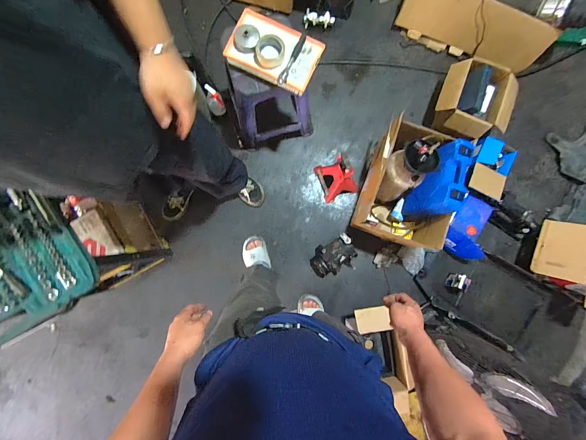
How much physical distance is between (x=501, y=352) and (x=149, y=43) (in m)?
1.789

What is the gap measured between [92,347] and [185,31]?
5.824 ft

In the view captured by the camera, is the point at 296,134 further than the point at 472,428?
Yes

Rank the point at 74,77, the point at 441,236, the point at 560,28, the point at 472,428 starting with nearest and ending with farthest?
the point at 472,428 → the point at 74,77 → the point at 441,236 → the point at 560,28

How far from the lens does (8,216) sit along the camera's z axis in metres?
0.696

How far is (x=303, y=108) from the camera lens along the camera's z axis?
1304mm

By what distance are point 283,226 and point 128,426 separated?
113.2 cm

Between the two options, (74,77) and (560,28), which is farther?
(560,28)

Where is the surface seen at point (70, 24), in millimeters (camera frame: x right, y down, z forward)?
(-320, -281, 408)

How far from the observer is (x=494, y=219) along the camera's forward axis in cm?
147.7

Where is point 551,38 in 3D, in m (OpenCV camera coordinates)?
(1.292, -0.906, 1.417)

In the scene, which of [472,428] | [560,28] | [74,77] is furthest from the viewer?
[560,28]

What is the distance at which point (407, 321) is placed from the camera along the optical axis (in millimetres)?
613

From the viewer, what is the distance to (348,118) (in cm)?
157.1

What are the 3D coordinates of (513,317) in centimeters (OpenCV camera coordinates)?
(125.4, 55.4, 161.4)

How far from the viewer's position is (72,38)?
1.342 ft

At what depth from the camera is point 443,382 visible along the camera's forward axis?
1.495ft

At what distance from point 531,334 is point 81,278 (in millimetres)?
2161

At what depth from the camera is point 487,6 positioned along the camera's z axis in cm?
144.1

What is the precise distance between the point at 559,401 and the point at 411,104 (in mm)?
1765

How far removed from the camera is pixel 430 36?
5.243 ft

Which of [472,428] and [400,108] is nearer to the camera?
[472,428]

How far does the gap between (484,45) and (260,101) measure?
1.331 metres
